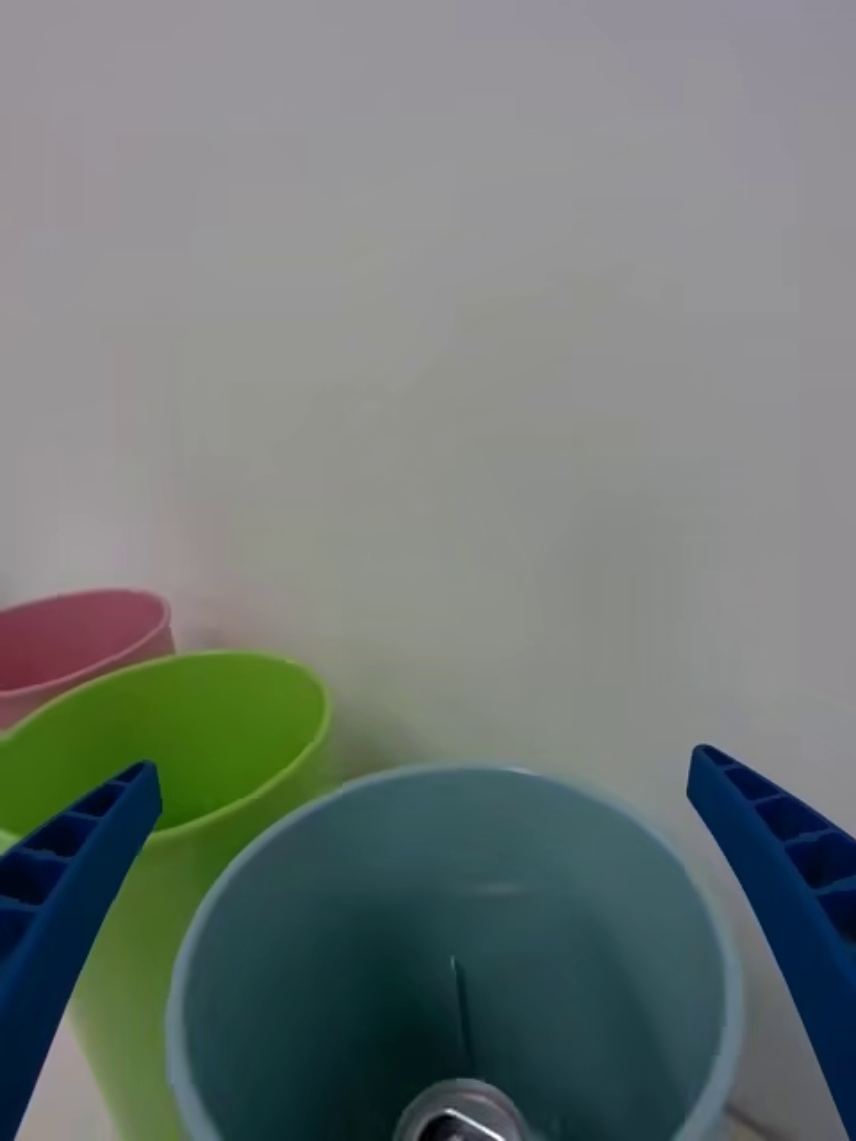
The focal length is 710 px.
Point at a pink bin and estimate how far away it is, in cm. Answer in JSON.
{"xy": [74, 642], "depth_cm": 53.8}
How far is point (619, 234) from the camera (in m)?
0.254
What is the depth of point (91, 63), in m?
0.408
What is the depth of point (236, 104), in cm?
35.0
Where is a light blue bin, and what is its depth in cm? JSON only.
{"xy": [455, 947], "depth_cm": 29.8}
